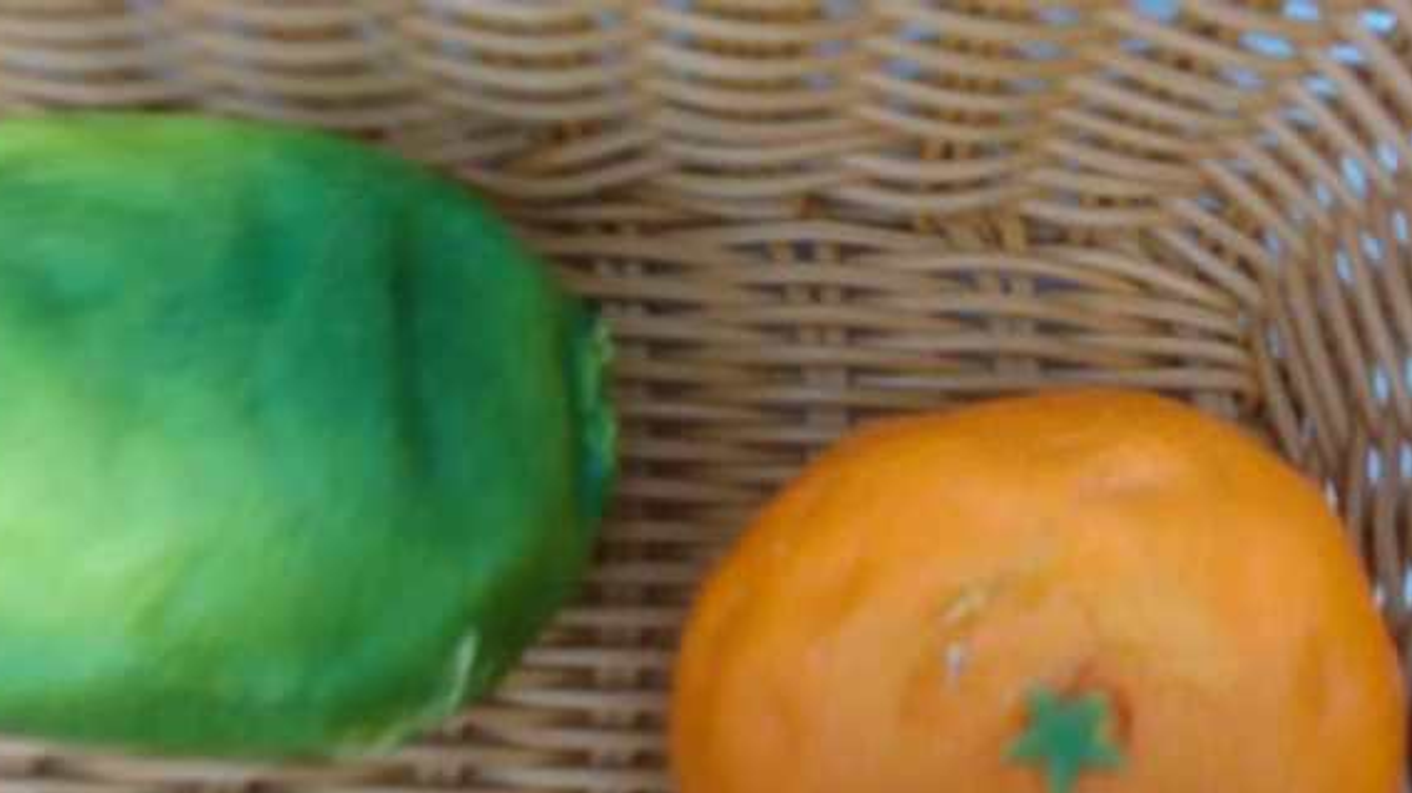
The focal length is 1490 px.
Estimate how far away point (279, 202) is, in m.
0.14
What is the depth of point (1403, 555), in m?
0.18
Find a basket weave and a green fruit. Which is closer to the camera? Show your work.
Basket weave: at (784, 224), depth ≈ 19.6 cm
Green fruit: at (262, 436), depth ≈ 13.4 cm
Comparison: 13.4 < 19.6
Closer: green fruit
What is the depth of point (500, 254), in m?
0.15
